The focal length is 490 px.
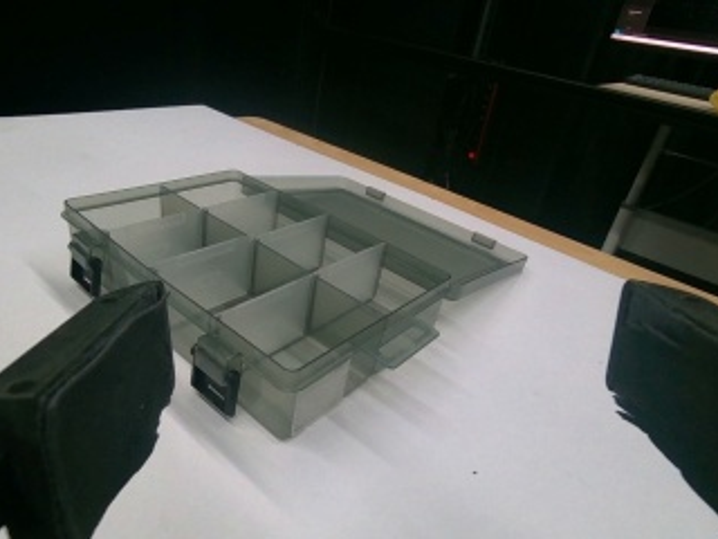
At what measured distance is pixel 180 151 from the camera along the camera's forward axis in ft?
1.696

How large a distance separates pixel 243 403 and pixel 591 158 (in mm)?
1799

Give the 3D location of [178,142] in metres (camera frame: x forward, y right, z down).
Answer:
(0.541, -0.203, -0.142)

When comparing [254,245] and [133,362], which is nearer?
[133,362]

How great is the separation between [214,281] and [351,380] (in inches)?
3.77

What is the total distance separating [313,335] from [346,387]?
0.046m

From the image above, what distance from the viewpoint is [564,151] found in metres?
1.755

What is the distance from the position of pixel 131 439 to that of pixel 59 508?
0.054 ft

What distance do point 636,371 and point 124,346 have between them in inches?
3.26

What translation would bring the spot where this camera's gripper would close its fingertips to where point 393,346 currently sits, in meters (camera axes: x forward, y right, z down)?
(0.123, 0.011, 0.031)

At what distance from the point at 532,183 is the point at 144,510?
6.095ft

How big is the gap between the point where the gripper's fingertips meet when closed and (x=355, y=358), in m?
0.113

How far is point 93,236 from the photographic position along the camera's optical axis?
0.848 feet

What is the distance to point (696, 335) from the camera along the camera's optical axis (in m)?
0.072

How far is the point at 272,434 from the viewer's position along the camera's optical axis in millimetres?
212

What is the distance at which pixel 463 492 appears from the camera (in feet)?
0.673

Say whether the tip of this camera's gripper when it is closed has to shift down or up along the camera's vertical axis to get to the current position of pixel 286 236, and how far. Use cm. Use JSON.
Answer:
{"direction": "up", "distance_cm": 2.7}

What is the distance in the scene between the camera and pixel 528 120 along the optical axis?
1809 mm

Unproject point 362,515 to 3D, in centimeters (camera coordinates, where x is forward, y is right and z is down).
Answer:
(18.8, 0.1, 9.5)

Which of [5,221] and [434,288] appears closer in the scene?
[434,288]

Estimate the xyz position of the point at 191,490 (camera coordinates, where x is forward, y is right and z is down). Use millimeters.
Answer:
(183, -63, 84)

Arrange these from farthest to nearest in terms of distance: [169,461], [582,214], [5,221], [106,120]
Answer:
[582,214] > [106,120] > [5,221] > [169,461]

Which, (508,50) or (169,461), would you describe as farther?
(508,50)

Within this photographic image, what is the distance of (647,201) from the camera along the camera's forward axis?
1.719 meters

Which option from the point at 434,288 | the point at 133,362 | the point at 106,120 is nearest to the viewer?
the point at 133,362

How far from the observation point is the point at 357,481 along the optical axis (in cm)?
20.0

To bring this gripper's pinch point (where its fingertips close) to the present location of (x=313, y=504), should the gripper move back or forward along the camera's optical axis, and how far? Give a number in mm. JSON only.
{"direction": "forward", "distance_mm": 75}
